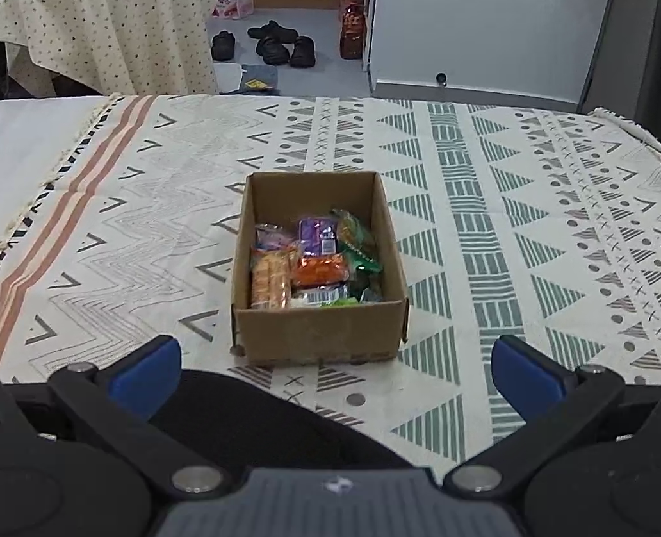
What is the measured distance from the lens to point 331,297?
1.540 feet

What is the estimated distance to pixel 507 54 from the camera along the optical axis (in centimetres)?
165.1

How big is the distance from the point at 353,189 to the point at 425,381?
22.9 centimetres

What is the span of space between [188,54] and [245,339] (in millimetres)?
853

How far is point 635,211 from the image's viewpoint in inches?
25.29

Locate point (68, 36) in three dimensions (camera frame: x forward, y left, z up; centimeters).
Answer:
(80.8, 55.8, 47.4)

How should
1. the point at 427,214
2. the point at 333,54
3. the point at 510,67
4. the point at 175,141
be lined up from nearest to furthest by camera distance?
1. the point at 427,214
2. the point at 175,141
3. the point at 510,67
4. the point at 333,54

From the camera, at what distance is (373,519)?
5.5 centimetres

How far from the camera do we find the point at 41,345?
1.499 ft

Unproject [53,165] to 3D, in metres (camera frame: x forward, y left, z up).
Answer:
(0.692, 0.468, 0.164)

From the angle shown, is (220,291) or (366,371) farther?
(220,291)

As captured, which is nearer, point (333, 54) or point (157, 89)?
point (157, 89)

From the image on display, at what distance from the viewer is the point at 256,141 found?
76.1 centimetres

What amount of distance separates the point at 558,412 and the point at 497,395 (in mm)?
403

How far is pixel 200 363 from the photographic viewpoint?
45.8 cm

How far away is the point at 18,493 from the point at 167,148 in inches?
29.89

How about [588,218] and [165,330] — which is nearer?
[165,330]

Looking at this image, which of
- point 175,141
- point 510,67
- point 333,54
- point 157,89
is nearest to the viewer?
point 175,141

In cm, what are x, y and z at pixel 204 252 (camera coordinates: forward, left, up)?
(56.4, 15.2, 1.8)

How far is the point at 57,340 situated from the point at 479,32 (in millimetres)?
1736

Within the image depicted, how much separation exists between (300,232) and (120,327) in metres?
0.230

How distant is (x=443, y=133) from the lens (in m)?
0.787

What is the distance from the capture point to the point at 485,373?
462 millimetres
